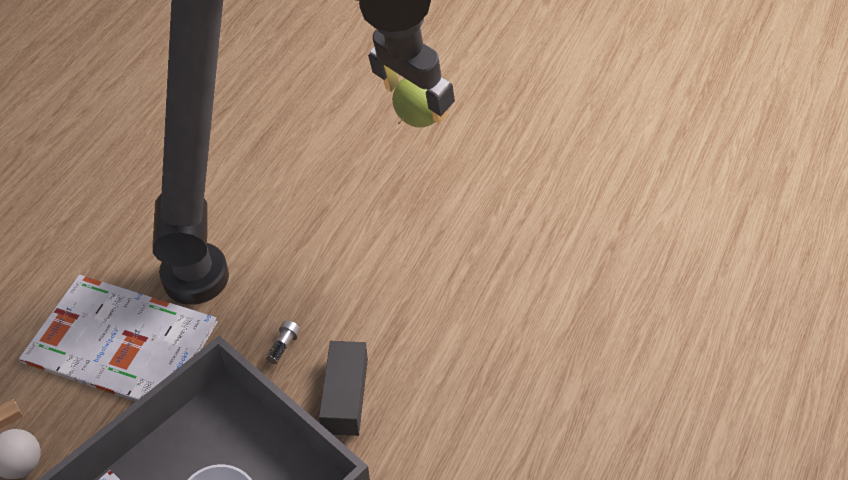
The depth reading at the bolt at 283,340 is 5.1 ft.
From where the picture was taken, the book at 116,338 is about 5.2 ft away.
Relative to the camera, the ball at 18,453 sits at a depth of 4.6 ft.
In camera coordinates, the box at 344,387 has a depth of 4.8 ft.
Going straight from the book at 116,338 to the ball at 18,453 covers 0.8 ft.
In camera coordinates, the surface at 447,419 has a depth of 4.9 ft.
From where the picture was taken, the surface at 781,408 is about 4.9 ft away.
